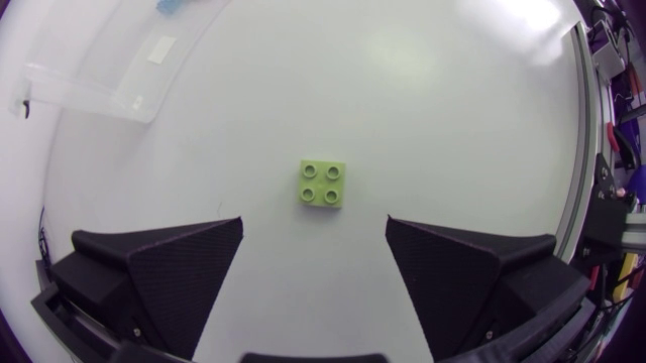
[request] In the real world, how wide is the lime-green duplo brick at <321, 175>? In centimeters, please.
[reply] 3.1 centimeters
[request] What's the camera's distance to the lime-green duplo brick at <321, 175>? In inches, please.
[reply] 6.2 inches
